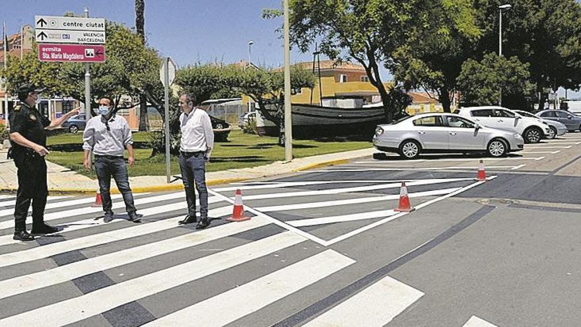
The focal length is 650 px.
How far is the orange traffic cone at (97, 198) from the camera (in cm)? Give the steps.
Edge pixels: (98, 189), (94, 206)
Actual size ≈ 33.7 cm
Size in pixels = √((98 - 94)² + (206 - 189)²) = 17 px
Distance = focal length × actual size / size in pixels = 650 × 33.7 / 17 = 1288.5 cm
